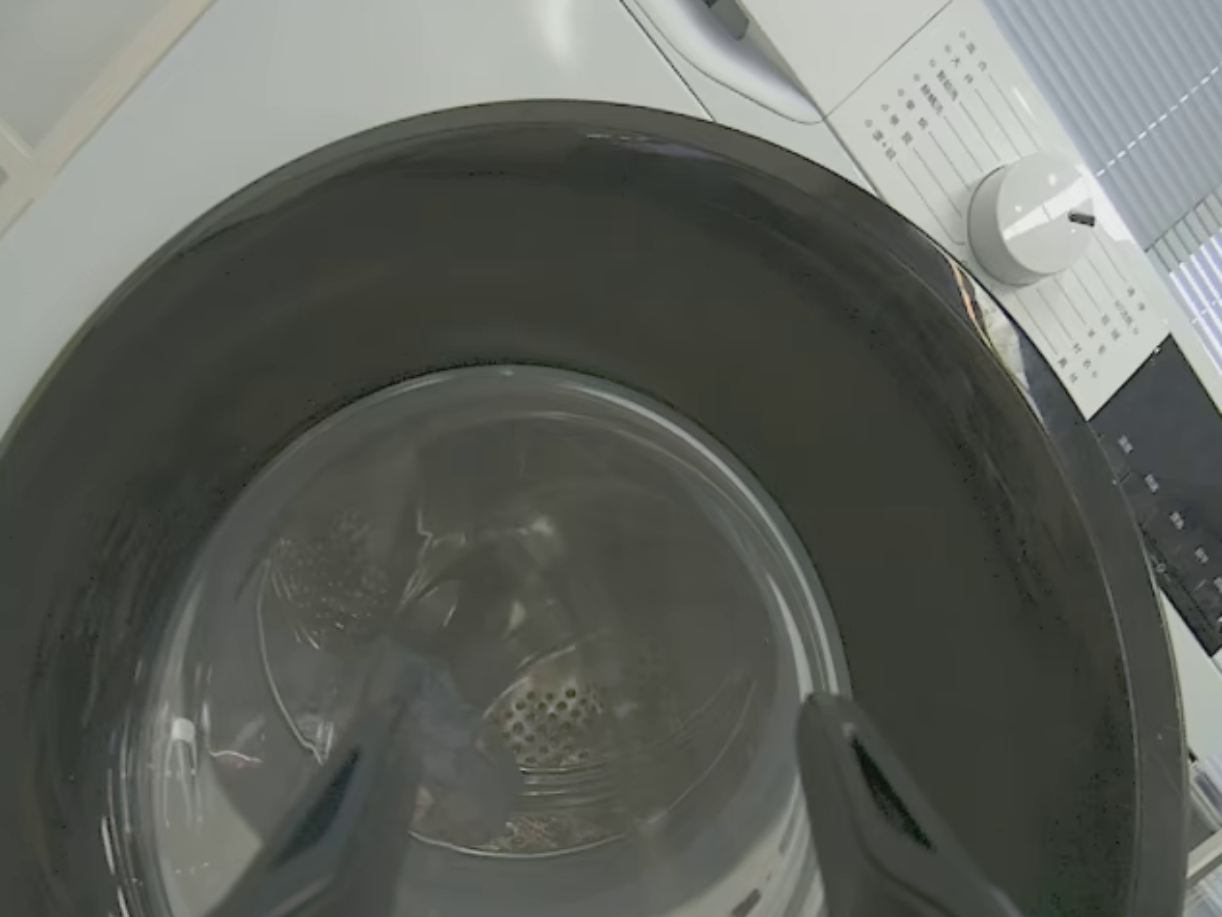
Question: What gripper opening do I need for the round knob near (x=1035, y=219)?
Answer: 2.3 inches.

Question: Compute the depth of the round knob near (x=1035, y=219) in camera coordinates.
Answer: 15.6 inches.

